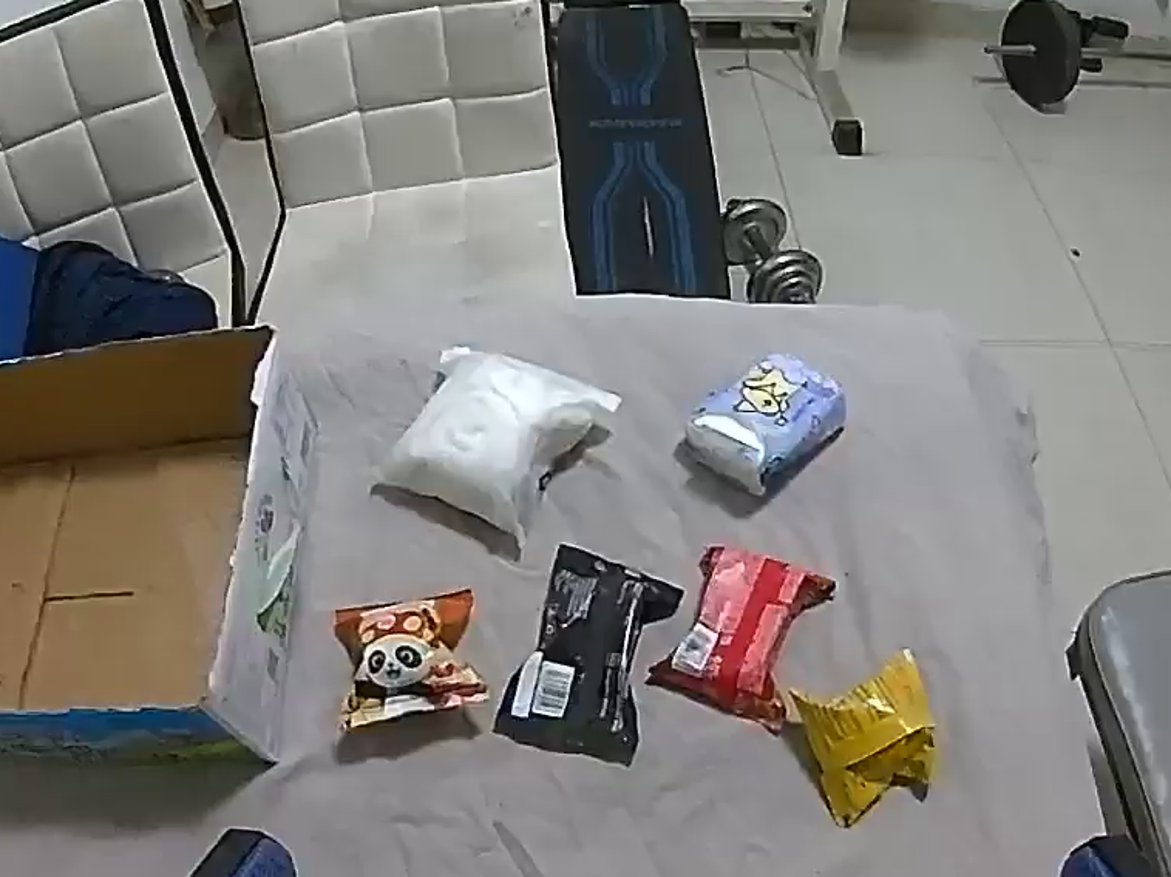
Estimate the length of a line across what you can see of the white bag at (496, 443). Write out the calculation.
Actual size ≈ 10.7 cm
Edge pixels: (466, 511), (531, 364)
Size in pixels = sqrt((531 - 466)^2 + (511 - 364)^2) = 161 px
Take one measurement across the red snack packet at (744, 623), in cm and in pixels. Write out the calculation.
Actual size ≈ 9.7 cm
Edge pixels: (713, 704), (771, 558)
Size in pixels = sqrt((771 - 713)^2 + (704 - 558)^2) = 157 px
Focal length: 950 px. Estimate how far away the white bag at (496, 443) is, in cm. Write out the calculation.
Distance = focal length * actual size / size in pixels = 950 * 10.7 / 161 = 63.1 cm
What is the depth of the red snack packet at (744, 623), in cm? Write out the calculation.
Distance = focal length * actual size / size in pixels = 950 * 9.7 / 157 = 58.7 cm
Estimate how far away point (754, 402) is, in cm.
63.1
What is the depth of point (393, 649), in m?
0.53
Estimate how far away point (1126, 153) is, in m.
2.08
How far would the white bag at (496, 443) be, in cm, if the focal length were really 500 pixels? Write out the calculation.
Distance = focal length * actual size / size in pixels = 500 * 10.7 / 161 = 33.2 cm
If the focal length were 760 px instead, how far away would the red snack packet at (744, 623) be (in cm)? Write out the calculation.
Distance = focal length * actual size / size in pixels = 760 * 9.7 / 157 = 47.0 cm
